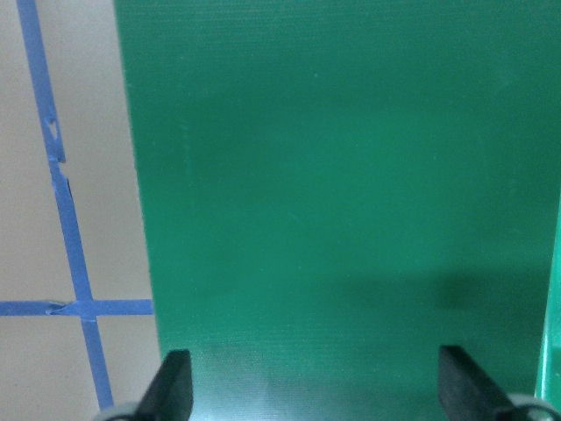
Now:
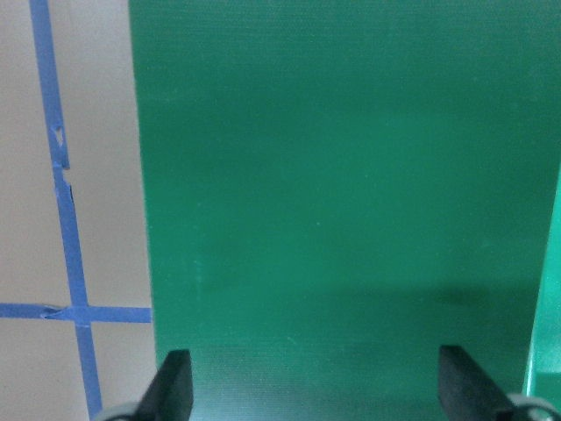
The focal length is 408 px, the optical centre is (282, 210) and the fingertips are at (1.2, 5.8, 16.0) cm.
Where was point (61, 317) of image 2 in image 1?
[67, 312]
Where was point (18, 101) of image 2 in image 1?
[10, 95]
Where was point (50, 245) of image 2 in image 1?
[51, 240]
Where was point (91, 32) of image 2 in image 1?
[79, 19]
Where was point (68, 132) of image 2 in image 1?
[62, 125]
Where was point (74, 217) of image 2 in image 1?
[74, 211]
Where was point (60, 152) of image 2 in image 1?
[56, 145]
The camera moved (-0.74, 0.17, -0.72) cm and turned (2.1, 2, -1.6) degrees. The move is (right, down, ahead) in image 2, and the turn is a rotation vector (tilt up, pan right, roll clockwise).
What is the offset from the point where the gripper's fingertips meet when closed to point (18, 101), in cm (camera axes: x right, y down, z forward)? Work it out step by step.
Same point in image 1: (10, 95)
Lens distortion: small
With the camera's turn undone = (10, 95) rotated by (-2.1, -2, 1.6) degrees = (-5, 101)
Shift in x = -5 - 18 = -23 px
Pixels from centre = -5 - 282 = -287 px
Depth = (focal length · move right - pixels from centre · move ahead) / shift = (408 · (-0.74) - (-287) · (-0.72)) / (-23) = (-301.92 - 206.64) / (-23) = -508.56 / (-23) = 22.1 cm
Right of the camera = (x - centre x) · depth / focal length = (18 - 282) · 22.1 / 408 = -14.3 cm
Down from the camera = (y - centre y) · depth / focal length = (101 - 210) · 22.1 / 408 = -5.9 cm
Offset = (right, down, depth) - fingertips = (-14.3, -5.9, 22.1) - (1.2, 5.8, 16.0) = (-15.5, -11.7, 6.1) cm
Between the fingers? no
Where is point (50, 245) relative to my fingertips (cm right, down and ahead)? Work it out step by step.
Same point in image 1: (51, 240)
Lens distortion: small
With the camera's turn undone = (51, 240) rotated by (-2.1, -2, 1.6) degrees = (30, 249)
Shift in x = 30 - 50 = -20 px
Pixels from centre = 30 - 282 = -252 px
Depth = (focal length · move right - pixels from centre · move ahead) / shift = (408 · (-0.74) - (-252) · (-0.72)) / (-20) = (-301.92 - 181.44) / (-20) = -483.36 / (-20) = 24.2 cm
Right of the camera = (x - centre x) · depth / focal length = (50 - 282) · 24.2 / 408 = -13.8 cm
Down from the camera = (y - centre y) · depth / focal length = (245 - 210) · 24.2 / 408 = 2.1 cm
Offset = (right, down, depth) - fingertips = (-13.8, 2.1, 24.2) - (1.2, 5.8, 16.0) = (-15.0, -3.7, 8.2) cm
Between the fingers? no
